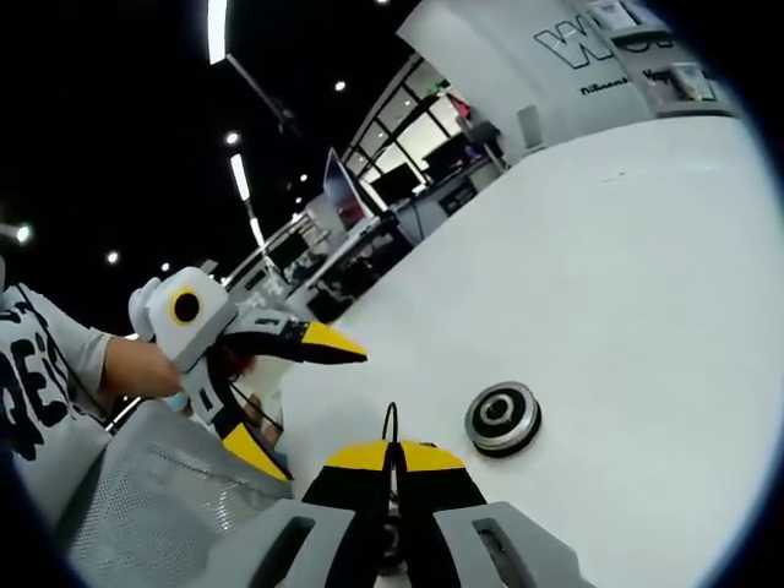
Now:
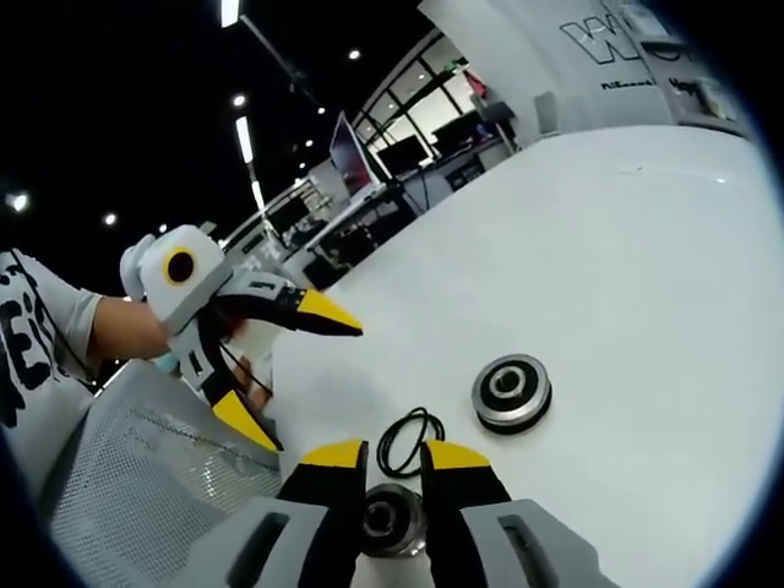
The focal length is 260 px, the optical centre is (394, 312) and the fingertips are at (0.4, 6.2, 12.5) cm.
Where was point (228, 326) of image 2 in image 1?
[236, 364]
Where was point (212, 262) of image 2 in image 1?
[217, 302]
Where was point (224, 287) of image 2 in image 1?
[230, 325]
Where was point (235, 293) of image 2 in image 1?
[242, 331]
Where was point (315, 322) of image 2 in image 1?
[320, 352]
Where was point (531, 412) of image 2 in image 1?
[521, 435]
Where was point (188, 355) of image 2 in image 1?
[198, 393]
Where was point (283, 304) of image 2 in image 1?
[288, 337]
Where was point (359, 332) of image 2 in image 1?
[364, 358]
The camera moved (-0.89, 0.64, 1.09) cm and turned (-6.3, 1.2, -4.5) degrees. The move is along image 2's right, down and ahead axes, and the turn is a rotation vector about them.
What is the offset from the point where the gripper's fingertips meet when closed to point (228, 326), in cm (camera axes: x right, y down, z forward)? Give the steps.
Same point in image 1: (236, 364)
Lens distortion: too large to triangulate
Estimated depth ≈ 20.6 cm
Right of the camera ≈ -15.4 cm
Down from the camera ≈ 1.3 cm
From the fingertips = (right, down, depth) - fingertips = (-15.4, 1.3, 20.6) - (0.4, 6.2, 12.5) = (-15.8, -4.9, 8.1) cm
Would the fingertips close on that exact spot? no
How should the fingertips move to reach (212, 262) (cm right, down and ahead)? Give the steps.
Same point in image 1: (217, 302)
Lens distortion: too large to triangulate
Estimated depth ≈ 16.2 cm
Right of the camera ≈ -14.0 cm
Down from the camera ≈ -3.8 cm
From the fingertips = (right, down, depth) - fingertips = (-14.0, -3.8, 16.2) - (0.4, 6.2, 12.5) = (-14.4, -10.0, 3.7) cm
Would the fingertips close on that exact spot? no
